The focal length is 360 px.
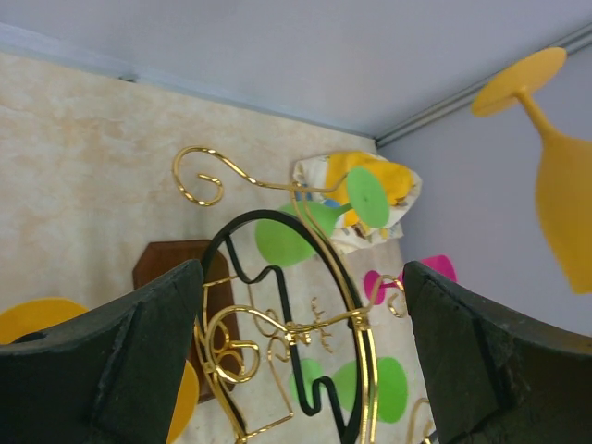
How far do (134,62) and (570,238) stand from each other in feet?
1.894

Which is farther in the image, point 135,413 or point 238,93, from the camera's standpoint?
point 238,93

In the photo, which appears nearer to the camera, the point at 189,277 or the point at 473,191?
the point at 189,277

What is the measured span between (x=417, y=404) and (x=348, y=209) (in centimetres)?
57.3

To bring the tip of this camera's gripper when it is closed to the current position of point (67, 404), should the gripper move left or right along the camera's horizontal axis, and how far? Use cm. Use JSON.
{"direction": "left", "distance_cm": 4.4}

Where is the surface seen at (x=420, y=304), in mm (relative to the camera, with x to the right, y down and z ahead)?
(42, 29, 127)

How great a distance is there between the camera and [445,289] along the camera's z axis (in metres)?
0.108

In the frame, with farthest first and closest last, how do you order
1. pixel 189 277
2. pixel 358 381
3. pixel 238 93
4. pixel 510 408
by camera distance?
1. pixel 238 93
2. pixel 358 381
3. pixel 189 277
4. pixel 510 408

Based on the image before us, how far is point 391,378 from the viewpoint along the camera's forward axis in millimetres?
500

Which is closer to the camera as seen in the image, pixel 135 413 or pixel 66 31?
pixel 135 413

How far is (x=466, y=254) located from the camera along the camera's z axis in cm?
83.5

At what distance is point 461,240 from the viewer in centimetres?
84.3

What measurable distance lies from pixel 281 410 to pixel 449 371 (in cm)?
51.8

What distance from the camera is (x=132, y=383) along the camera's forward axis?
0.295 feet

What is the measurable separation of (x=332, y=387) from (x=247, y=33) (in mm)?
481

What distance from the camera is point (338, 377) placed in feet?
1.685

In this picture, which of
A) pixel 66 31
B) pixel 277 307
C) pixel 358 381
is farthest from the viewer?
pixel 277 307

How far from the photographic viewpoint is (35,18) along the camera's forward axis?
0.431 m

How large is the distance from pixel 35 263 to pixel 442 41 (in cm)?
68.9

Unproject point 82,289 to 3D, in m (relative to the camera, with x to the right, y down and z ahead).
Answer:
(-0.254, 0.078, 0.418)

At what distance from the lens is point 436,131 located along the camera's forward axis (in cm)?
88.0

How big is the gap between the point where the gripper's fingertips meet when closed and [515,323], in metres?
0.083

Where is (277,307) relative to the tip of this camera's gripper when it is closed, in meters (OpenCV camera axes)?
(-0.040, 0.121, 0.447)

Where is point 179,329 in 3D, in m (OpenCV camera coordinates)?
(-0.041, 0.037, 0.123)

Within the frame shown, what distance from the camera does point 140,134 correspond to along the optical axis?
51.4cm

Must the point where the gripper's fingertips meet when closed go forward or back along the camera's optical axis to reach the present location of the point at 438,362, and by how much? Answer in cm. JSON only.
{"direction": "back", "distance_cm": 3.9}

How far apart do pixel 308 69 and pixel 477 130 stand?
1.401 feet
